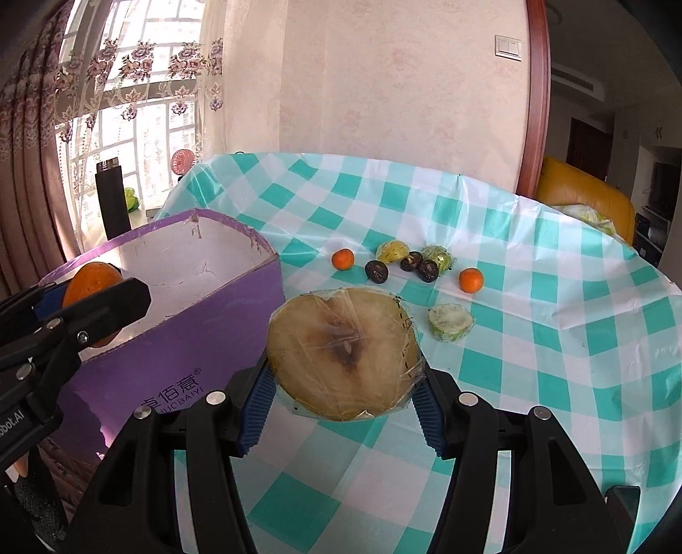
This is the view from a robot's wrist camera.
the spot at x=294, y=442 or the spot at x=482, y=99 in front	spot at x=294, y=442
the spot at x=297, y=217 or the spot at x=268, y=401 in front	spot at x=268, y=401
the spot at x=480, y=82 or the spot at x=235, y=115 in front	spot at x=480, y=82
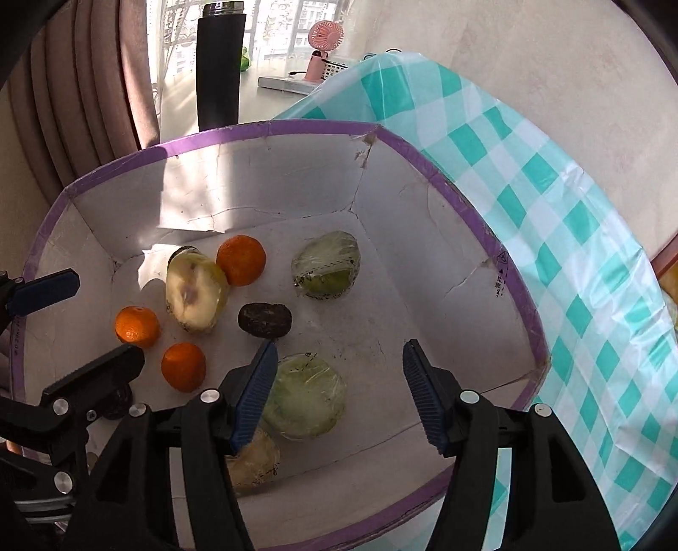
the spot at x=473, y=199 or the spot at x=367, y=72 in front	spot at x=367, y=72
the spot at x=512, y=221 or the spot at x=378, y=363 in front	spot at x=378, y=363
